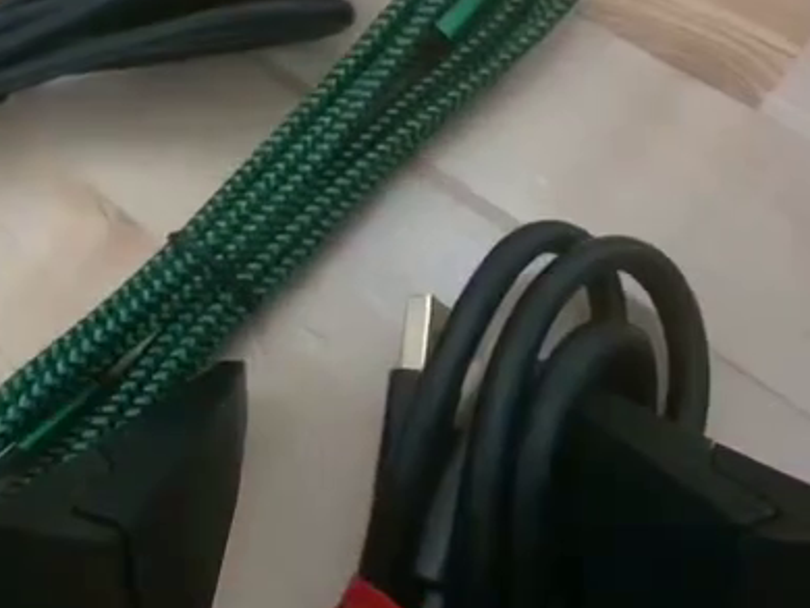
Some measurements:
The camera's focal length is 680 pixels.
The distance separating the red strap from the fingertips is 0.036 m.
